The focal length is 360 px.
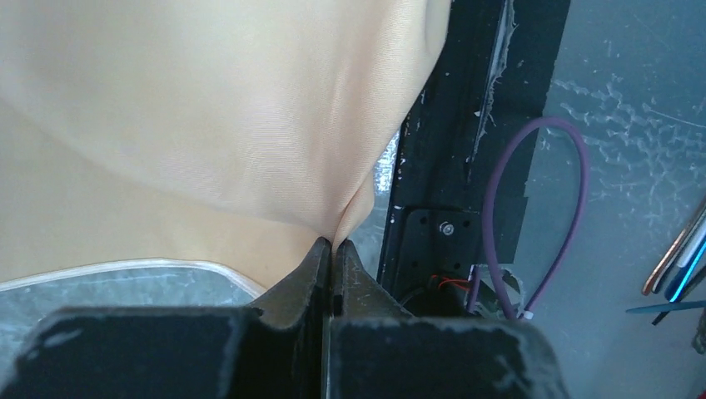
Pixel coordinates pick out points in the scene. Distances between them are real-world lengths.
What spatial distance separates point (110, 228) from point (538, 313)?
0.385 metres

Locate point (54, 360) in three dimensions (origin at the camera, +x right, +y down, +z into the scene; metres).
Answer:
(-0.026, 0.014, 0.031)

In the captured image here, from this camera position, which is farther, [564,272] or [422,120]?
[564,272]

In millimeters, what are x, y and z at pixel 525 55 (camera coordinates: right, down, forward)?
(139, -117, 286)

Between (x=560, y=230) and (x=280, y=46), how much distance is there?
11.68 inches

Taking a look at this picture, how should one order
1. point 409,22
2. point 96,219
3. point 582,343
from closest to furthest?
point 409,22
point 96,219
point 582,343

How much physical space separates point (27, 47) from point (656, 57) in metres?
0.461

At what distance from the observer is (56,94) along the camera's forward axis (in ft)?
0.669

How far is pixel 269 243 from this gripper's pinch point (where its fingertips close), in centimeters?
12.1

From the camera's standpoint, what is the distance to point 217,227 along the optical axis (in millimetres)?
255

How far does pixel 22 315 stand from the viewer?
27.5 cm

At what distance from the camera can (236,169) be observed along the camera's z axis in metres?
0.225

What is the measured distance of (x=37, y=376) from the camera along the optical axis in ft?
0.100

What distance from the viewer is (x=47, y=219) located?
235mm

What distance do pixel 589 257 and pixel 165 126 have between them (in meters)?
0.389

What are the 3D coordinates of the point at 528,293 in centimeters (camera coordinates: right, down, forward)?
(17.4, 9.1, 35.2)

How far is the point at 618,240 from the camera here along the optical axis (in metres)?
0.356

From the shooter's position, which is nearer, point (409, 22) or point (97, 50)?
point (409, 22)

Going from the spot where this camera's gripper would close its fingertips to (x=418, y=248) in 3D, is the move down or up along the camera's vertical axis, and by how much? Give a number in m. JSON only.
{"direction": "down", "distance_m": 0.024}

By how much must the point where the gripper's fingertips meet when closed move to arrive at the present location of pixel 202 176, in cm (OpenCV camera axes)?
(-9.0, -3.4, 8.1)

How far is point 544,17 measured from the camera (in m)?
0.280

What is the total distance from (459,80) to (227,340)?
291 millimetres

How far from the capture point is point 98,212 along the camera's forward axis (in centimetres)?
23.9

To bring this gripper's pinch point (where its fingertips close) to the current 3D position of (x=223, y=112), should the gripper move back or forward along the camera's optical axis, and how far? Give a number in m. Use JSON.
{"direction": "forward", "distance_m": 0.071}

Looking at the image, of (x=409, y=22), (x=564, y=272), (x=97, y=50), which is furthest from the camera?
(x=564, y=272)

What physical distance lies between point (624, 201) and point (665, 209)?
53 mm

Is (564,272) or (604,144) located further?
(564,272)
